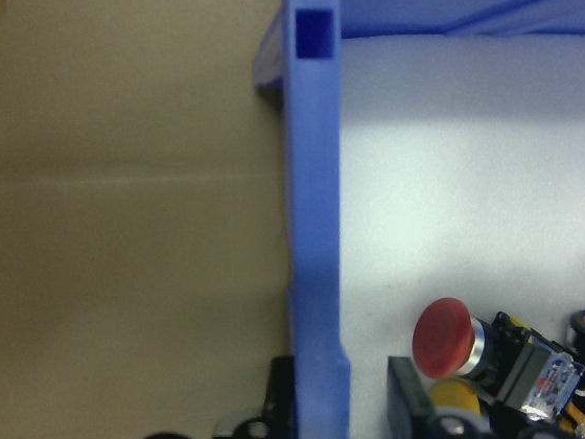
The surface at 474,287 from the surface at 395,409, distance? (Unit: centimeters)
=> 12.5 centimeters
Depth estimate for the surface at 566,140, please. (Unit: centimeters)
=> 23.6 centimeters
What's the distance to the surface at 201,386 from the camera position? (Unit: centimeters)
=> 24.7 centimeters
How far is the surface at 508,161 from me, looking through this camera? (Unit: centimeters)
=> 23.5 centimeters
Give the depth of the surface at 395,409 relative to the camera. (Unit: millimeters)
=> 143 millimeters
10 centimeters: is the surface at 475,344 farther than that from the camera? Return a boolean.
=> true
